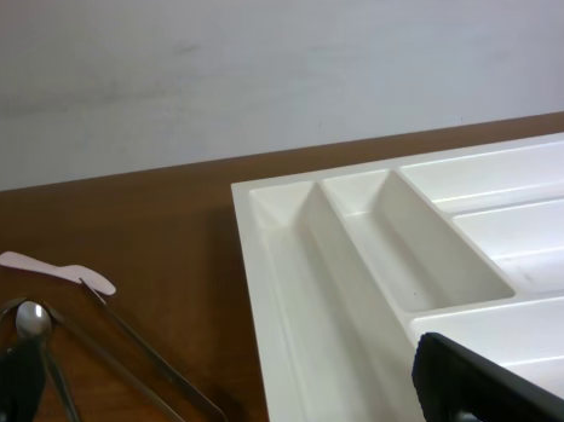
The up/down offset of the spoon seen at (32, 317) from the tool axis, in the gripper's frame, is 158 mm down.
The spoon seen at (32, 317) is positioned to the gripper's left.
